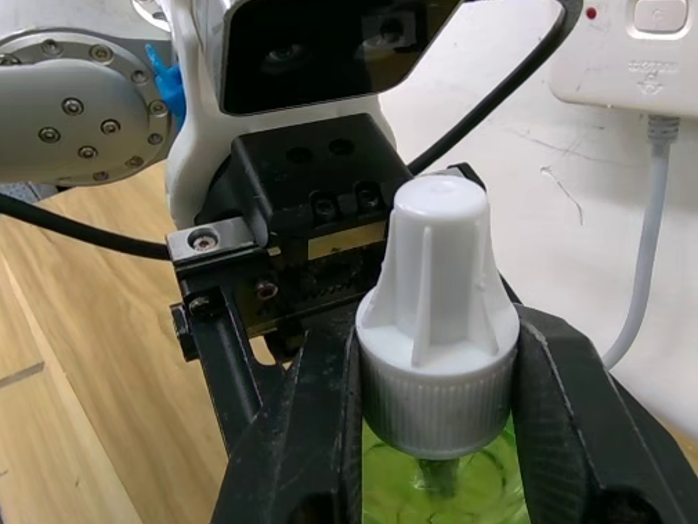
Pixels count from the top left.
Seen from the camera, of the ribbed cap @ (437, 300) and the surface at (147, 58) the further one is the surface at (147, 58).
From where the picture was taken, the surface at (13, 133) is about sixteen centimetres away.
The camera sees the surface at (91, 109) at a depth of seventeen centimetres.
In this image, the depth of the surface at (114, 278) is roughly forty-five centimetres.
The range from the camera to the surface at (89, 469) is thirty-one centimetres.
